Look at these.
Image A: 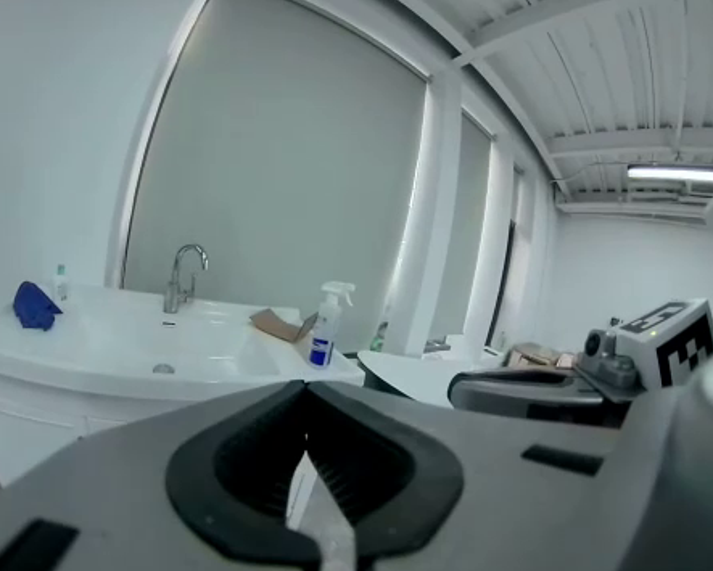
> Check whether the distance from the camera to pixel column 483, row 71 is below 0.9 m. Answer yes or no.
No.
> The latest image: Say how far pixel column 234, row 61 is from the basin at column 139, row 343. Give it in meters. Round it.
1.28
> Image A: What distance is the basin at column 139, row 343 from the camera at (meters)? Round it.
0.49
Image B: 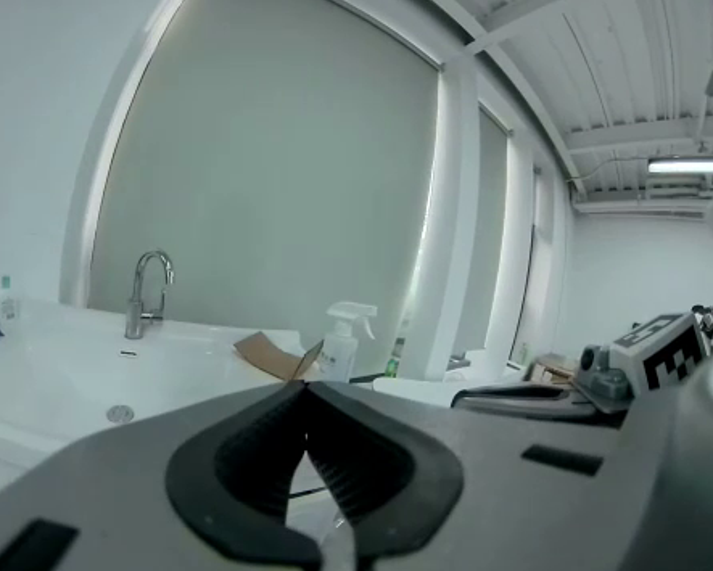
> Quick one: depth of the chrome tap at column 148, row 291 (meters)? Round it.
0.66
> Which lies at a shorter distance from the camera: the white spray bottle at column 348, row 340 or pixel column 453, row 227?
white spray bottle at column 348, row 340
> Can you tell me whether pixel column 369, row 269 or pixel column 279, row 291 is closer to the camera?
pixel column 279, row 291
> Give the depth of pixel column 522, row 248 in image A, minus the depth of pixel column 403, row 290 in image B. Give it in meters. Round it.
1.38
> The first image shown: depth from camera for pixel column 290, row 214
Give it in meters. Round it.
1.13
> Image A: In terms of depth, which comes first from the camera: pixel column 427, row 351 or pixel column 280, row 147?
pixel column 280, row 147
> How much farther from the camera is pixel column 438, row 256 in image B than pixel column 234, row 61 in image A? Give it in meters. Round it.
0.60
